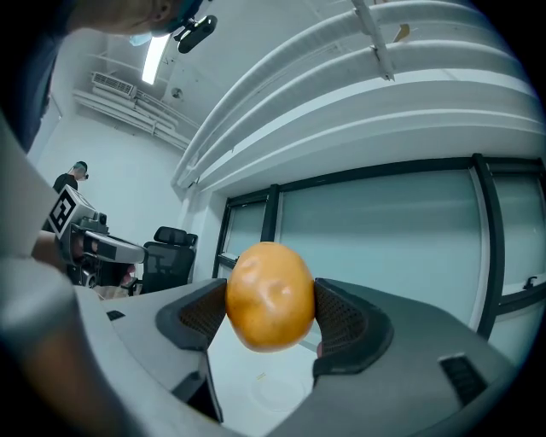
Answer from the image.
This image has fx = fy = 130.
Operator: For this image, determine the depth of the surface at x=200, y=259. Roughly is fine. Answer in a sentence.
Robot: The surface at x=200, y=259 appears at a camera distance of 1.57 m.
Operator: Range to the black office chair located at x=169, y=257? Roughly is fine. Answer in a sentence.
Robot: The estimated depth of the black office chair located at x=169, y=257 from the camera is 1.04 m.
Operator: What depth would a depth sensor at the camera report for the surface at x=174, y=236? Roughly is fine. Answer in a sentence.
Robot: The surface at x=174, y=236 appears at a camera distance of 1.16 m.
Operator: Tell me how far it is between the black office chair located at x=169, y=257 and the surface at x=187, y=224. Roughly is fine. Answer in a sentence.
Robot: The real-world distance between the black office chair located at x=169, y=257 and the surface at x=187, y=224 is approximately 1.11 m.
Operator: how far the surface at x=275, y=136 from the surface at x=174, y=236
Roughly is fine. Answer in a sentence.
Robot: The segment joining the surface at x=275, y=136 and the surface at x=174, y=236 has a length of 1.38 m.
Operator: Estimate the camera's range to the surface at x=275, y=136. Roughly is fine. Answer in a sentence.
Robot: The z-distance from the camera to the surface at x=275, y=136 is 0.95 m.
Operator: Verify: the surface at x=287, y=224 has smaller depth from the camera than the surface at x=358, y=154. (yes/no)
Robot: no
